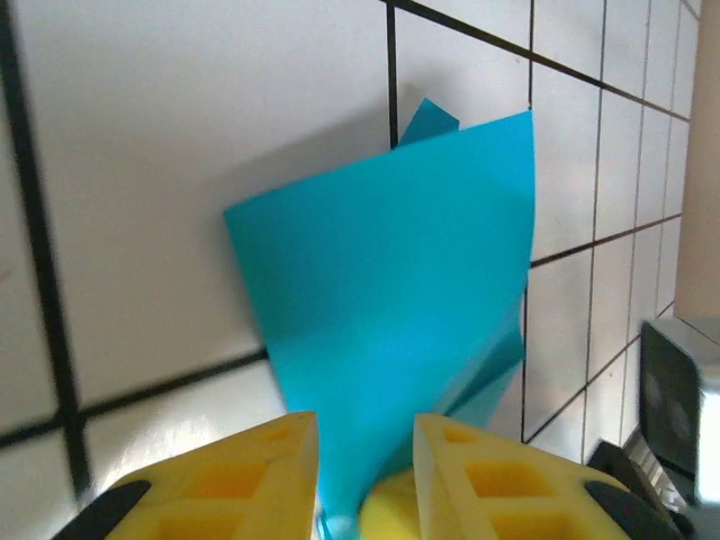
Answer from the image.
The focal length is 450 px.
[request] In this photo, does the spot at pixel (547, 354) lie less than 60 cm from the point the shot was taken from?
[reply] yes
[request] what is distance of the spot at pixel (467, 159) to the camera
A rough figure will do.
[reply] ~14 cm
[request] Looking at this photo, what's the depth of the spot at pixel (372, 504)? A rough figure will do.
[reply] ~14 cm
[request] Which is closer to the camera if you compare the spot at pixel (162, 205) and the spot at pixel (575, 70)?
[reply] the spot at pixel (162, 205)
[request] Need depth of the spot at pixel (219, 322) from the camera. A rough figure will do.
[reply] ~11 cm
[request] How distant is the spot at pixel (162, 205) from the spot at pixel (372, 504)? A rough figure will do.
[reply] ~11 cm
